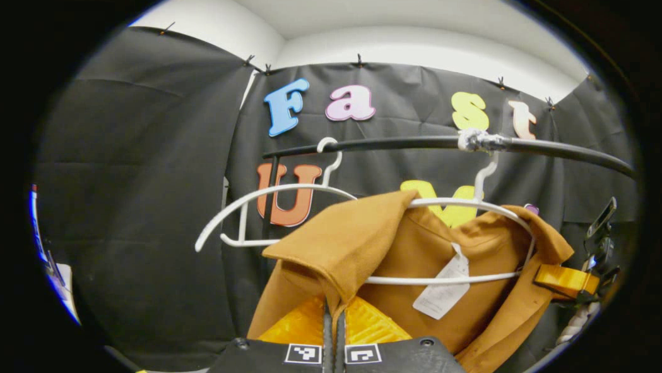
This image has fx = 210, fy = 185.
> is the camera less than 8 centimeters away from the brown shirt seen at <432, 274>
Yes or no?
No.
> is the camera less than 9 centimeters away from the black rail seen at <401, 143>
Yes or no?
No.
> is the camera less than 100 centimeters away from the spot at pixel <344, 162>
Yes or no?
Yes.
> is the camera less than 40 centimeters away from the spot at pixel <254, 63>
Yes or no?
No.
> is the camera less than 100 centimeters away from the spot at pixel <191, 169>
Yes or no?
Yes.
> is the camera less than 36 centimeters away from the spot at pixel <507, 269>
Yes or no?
Yes.
